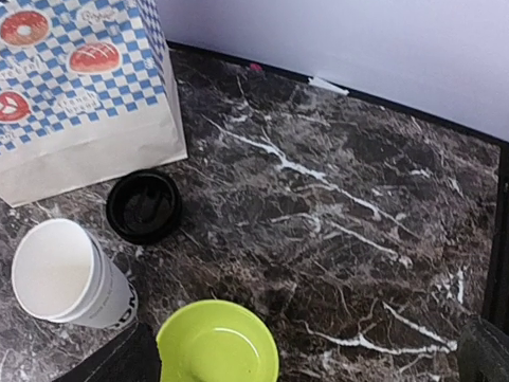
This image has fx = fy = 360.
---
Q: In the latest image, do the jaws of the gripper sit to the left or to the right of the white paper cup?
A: right
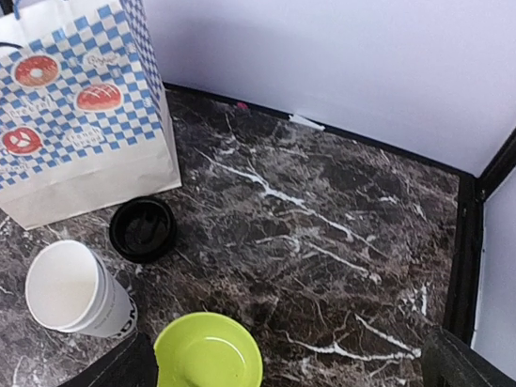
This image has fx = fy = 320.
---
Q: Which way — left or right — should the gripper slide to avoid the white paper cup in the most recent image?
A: right
